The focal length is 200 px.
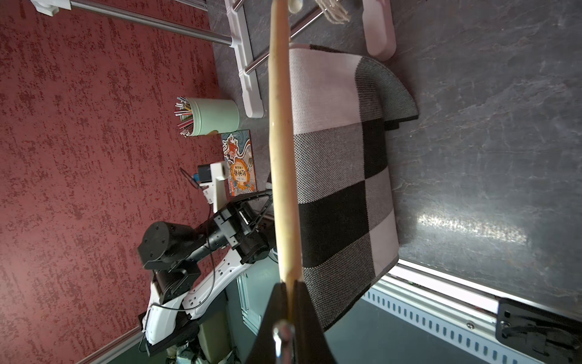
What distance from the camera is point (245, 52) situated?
0.57m

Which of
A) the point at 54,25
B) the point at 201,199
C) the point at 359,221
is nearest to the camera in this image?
the point at 359,221

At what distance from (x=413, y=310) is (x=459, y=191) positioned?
0.814 feet

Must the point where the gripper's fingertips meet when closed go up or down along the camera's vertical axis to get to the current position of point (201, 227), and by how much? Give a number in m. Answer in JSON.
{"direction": "down", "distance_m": 0.034}

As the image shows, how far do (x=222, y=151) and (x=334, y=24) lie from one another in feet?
1.98

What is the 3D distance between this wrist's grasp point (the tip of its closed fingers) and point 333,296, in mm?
192

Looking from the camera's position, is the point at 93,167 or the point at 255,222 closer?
the point at 255,222

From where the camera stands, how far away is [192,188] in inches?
30.67

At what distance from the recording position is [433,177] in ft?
1.14

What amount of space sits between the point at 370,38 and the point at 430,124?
0.536ft

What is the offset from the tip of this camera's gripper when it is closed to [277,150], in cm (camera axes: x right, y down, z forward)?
(-0.6, -6.3, 0.3)

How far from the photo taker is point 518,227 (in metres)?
0.29

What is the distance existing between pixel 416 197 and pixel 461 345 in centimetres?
25.9

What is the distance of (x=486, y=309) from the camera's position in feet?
1.09

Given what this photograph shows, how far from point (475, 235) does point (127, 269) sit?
89.1 centimetres

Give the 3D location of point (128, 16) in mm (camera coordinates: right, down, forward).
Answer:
(-309, -293, 397)

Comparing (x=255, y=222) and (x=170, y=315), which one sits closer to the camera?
(x=255, y=222)

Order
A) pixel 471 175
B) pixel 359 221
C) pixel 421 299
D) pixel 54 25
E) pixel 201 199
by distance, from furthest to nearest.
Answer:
pixel 201 199
pixel 54 25
pixel 421 299
pixel 471 175
pixel 359 221

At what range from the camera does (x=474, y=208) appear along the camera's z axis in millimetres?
318

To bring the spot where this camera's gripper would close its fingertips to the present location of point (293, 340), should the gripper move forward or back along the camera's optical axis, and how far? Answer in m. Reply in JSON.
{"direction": "back", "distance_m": 0.025}

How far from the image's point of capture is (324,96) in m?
0.23

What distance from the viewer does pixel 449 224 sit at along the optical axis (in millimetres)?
344

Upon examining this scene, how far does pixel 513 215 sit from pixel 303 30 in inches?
19.28

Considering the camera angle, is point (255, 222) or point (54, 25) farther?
point (54, 25)

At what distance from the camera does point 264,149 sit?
25.36 inches

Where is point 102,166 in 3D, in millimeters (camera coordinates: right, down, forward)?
(-535, -32, 590)

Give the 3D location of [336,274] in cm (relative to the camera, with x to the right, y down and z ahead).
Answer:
(6.2, 11.3, 25.9)
